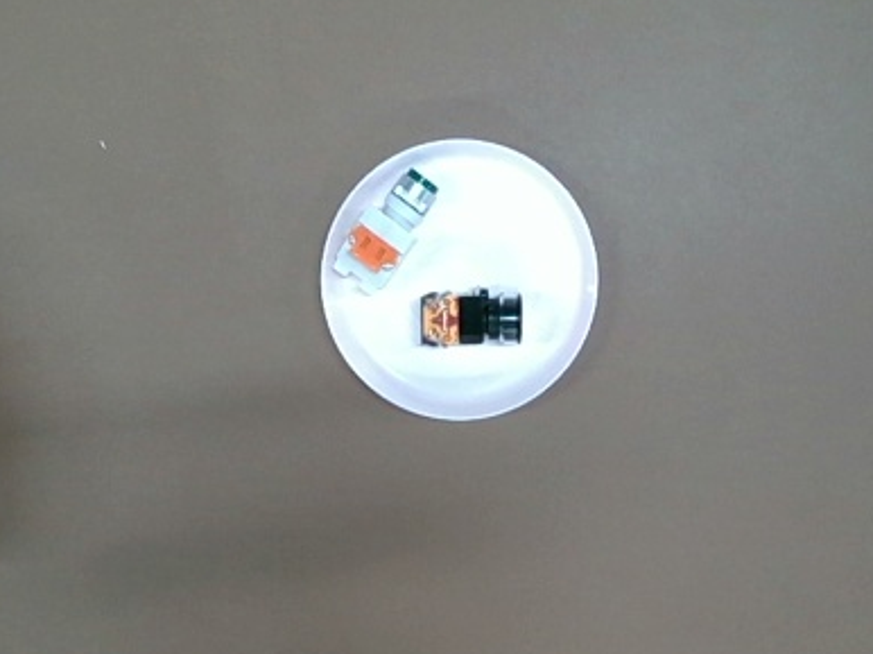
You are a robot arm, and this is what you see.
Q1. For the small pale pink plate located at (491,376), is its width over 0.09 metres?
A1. yes

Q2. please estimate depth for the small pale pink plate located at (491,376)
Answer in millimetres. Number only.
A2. 604

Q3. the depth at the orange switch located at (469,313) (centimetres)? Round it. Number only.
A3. 58

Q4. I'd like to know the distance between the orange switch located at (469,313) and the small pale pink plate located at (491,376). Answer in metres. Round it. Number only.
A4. 0.05

